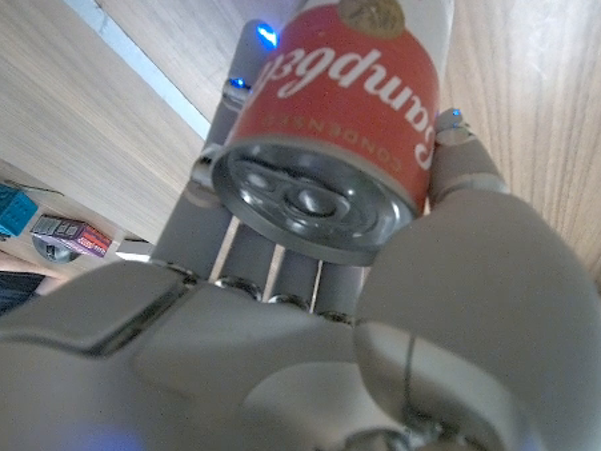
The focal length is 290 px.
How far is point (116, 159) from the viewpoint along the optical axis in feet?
0.987

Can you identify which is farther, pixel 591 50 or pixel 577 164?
pixel 577 164

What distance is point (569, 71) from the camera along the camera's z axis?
12.7 centimetres

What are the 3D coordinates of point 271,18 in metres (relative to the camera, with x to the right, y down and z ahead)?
(-0.013, -0.095, 0.153)

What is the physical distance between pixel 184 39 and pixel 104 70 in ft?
0.229

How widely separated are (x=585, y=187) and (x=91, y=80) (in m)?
0.343

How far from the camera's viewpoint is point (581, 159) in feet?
0.532

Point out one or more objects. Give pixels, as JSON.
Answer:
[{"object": "soup can", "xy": [337, 95]}]

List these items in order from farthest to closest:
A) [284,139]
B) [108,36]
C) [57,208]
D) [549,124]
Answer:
1. [57,208]
2. [108,36]
3. [549,124]
4. [284,139]

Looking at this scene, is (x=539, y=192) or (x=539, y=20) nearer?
(x=539, y=20)

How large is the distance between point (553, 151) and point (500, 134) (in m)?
0.037

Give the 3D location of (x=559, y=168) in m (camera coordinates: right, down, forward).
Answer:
(0.170, -0.035, 0.172)

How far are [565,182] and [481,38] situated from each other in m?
0.121

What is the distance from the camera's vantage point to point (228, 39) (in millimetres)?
170

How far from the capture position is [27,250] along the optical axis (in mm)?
827

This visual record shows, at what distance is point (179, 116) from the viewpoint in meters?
0.230

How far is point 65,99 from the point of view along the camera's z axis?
0.248 m

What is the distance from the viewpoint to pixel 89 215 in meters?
0.544
